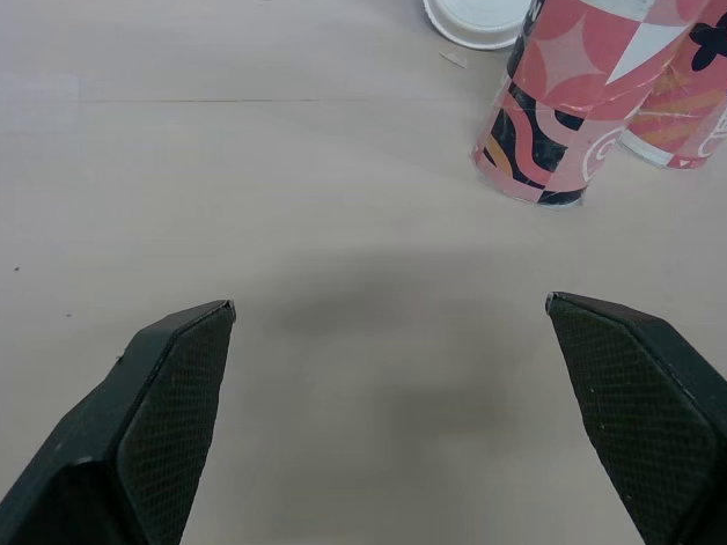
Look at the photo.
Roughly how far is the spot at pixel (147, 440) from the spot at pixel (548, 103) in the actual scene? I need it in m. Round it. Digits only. 0.20
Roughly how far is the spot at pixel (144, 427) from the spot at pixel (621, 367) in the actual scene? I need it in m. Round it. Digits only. 0.08
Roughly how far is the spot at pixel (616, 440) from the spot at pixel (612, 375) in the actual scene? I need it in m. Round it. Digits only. 0.01
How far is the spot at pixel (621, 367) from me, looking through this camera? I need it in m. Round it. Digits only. 0.08
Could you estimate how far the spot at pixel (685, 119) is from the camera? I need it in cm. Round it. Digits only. 27
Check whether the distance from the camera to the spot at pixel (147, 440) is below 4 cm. no
